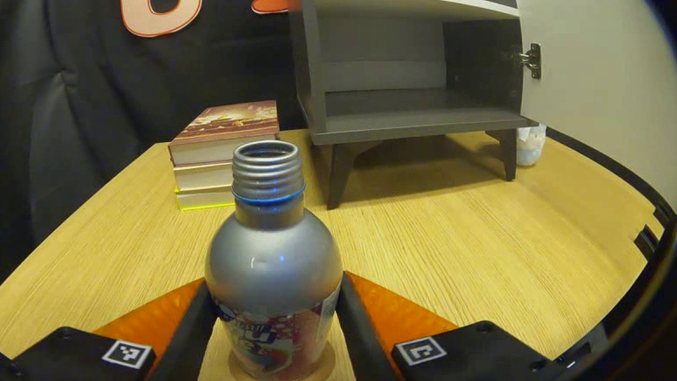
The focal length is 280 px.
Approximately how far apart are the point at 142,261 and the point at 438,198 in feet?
1.492

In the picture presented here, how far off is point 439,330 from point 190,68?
33.79 inches

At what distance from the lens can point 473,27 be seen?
0.433 metres

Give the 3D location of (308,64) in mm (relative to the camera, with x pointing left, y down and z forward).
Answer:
(28, -161, 286)

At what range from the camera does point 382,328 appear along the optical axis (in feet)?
0.329

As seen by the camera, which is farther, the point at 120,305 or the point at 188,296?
the point at 120,305

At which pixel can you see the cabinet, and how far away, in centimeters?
(404, 56), 55.6 centimeters

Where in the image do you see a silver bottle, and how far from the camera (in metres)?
[274,274], 0.101 metres

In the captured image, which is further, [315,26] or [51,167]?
[51,167]

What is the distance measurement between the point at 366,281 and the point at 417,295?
0.170 metres

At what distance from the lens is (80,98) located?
569 millimetres

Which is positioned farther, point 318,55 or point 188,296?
point 318,55

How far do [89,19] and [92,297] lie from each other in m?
0.970

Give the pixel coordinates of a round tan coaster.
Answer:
(317, 380)

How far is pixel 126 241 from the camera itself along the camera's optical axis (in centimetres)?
32.5

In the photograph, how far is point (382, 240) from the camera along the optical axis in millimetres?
362

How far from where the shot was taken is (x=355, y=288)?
0.444 feet

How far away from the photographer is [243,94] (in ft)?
2.370

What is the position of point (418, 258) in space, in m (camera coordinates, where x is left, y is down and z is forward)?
(-0.101, 0.095, 0.326)

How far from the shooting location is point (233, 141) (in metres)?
0.398
